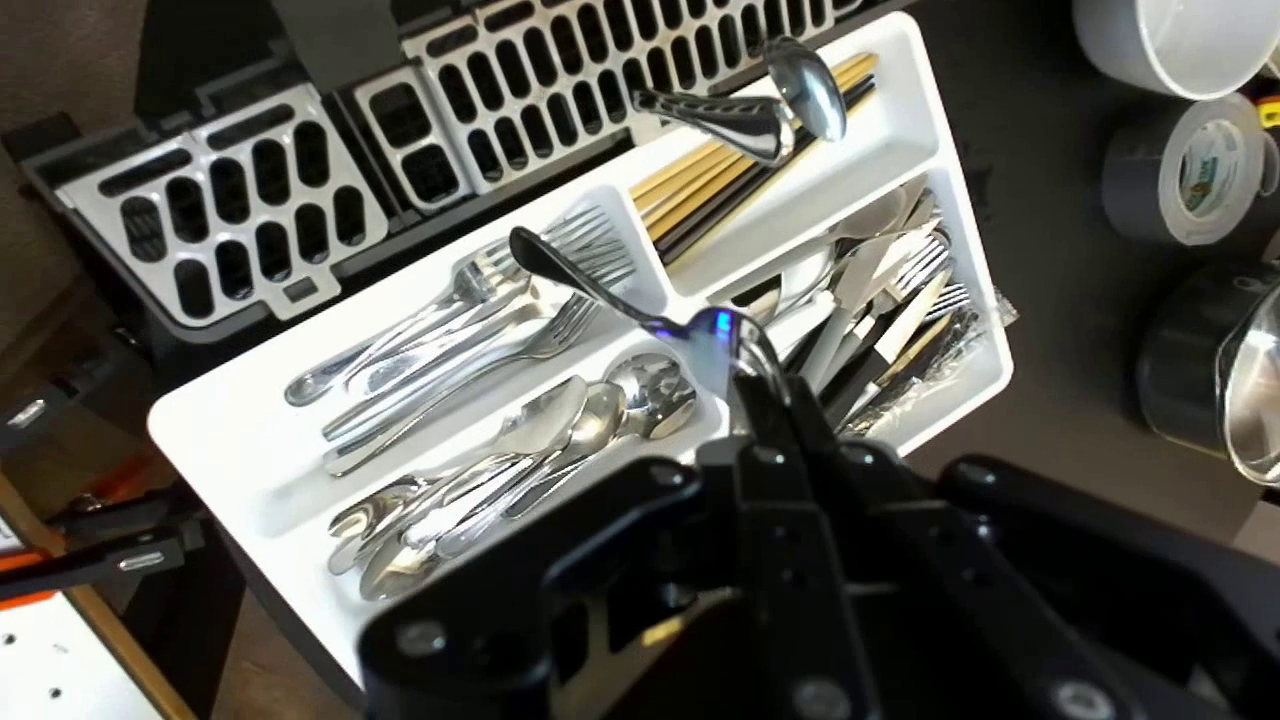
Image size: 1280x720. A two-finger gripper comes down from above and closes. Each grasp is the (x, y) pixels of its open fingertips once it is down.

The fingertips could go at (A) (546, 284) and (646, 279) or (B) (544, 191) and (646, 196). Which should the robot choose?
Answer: A

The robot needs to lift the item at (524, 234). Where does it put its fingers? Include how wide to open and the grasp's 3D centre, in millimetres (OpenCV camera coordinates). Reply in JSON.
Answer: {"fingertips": [[512, 192], [633, 330]], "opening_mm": 85, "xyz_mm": [-31, -44, 330]}

